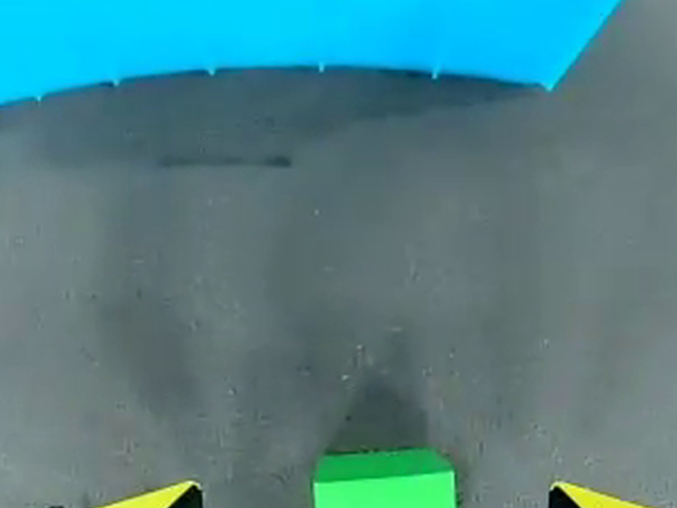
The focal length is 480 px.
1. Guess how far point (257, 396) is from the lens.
approximately 4.5 inches
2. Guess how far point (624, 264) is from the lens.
approximately 4.7 inches
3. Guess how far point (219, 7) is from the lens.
approximately 4.3 inches
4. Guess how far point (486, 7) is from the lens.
approximately 4.1 inches
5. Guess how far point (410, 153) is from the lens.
approximately 5.0 inches
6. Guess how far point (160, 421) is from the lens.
approximately 4.4 inches
